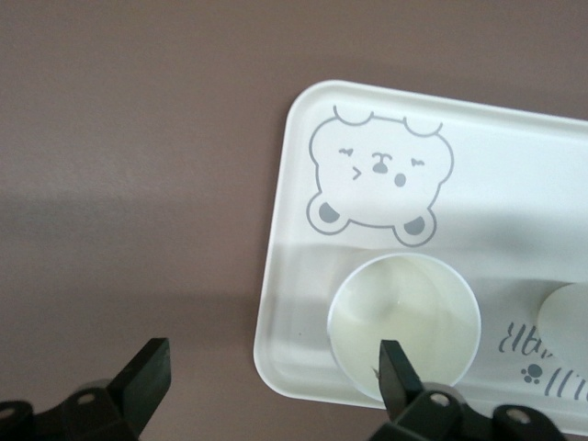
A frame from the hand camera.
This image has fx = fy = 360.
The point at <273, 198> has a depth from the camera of 25.5 centimetres.
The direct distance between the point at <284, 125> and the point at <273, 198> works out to 5.3 centimetres.
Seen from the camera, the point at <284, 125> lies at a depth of 25.2 centimetres.
